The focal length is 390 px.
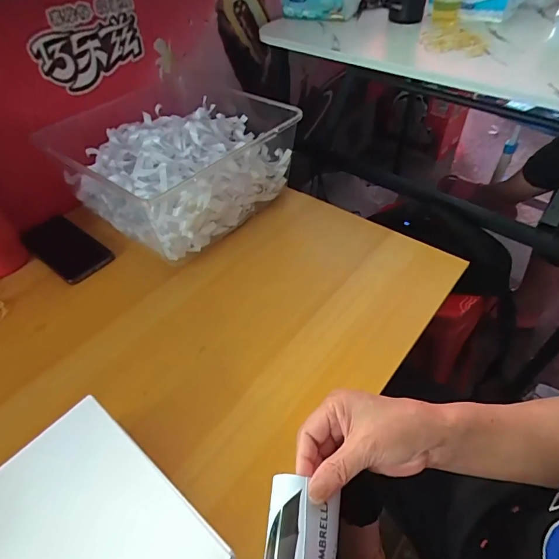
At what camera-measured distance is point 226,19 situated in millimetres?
730

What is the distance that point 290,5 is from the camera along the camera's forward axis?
29.80 inches

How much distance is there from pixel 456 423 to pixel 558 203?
573 millimetres

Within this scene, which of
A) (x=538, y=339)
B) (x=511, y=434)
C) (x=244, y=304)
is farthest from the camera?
(x=538, y=339)

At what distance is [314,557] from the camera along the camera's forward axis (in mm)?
261

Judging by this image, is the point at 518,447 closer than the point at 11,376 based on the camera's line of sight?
Yes

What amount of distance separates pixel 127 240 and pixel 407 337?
0.428 meters

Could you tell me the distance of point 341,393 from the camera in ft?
1.065

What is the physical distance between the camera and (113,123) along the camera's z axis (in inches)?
25.31

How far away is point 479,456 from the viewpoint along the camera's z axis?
0.319 metres

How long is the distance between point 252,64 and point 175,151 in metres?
0.431

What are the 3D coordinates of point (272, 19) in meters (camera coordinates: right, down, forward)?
(-0.015, -0.525, 0.783)

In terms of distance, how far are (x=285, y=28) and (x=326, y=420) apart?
2.567 feet

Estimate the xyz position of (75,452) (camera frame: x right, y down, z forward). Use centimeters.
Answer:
(-17.0, 14.4, 32.5)

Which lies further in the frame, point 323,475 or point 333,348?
point 333,348

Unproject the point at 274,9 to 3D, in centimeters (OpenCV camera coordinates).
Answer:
(-1.0, -53.2, 76.4)

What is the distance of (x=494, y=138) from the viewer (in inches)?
86.62

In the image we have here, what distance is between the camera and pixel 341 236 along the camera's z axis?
61.5 centimetres

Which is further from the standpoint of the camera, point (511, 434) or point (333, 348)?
point (333, 348)

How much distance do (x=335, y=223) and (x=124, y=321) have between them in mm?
353

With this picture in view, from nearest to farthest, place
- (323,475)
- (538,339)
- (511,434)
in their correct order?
(323,475)
(511,434)
(538,339)

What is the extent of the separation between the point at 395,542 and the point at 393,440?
2.091ft

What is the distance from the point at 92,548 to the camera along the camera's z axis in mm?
292
